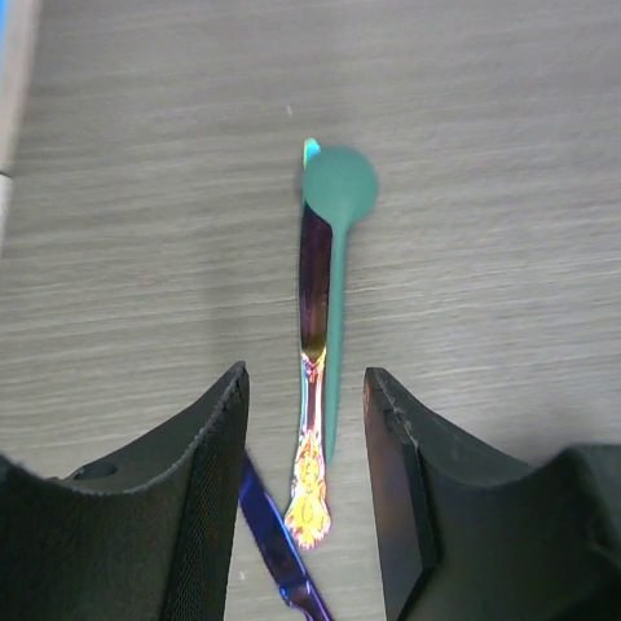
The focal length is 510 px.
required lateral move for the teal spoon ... right
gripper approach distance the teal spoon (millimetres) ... 151
